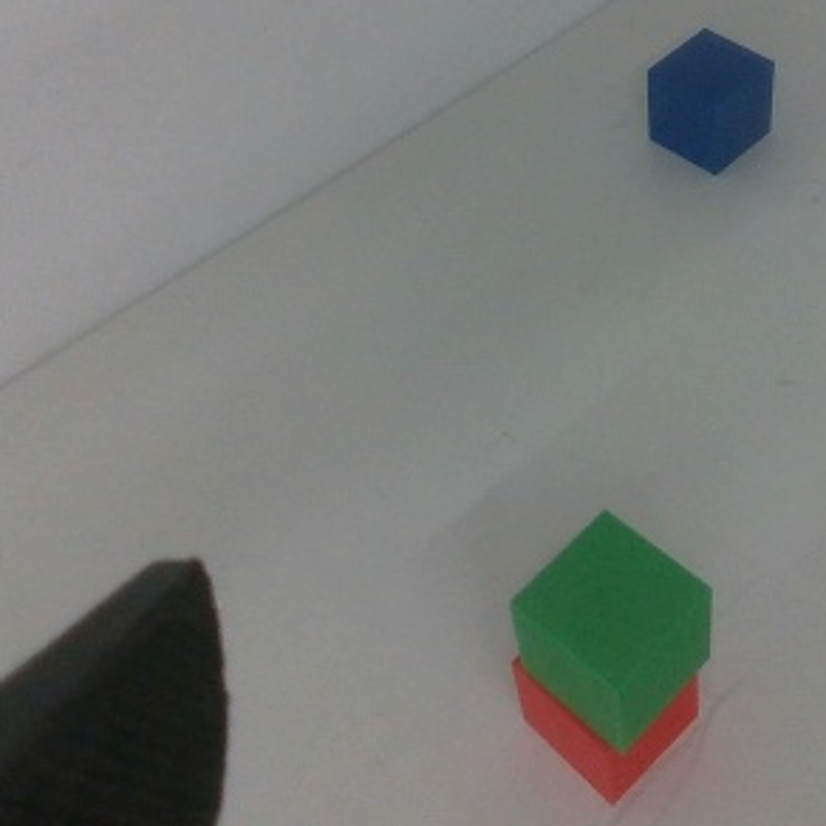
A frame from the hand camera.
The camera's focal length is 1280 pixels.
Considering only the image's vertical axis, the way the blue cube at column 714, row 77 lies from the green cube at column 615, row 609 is up.
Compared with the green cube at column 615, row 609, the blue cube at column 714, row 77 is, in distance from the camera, farther.
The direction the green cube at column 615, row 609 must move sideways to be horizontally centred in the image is left.
